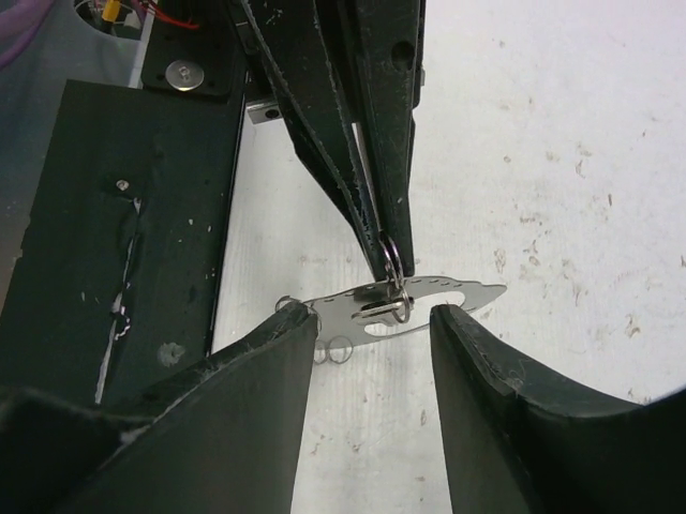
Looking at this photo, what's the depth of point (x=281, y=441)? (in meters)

0.107 m

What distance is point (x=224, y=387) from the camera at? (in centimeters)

8.2 cm

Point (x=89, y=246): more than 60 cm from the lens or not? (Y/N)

N

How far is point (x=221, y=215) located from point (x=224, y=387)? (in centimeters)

30.3 cm

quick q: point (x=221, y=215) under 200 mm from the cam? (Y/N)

N

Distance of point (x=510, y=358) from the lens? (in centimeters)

9.3 cm

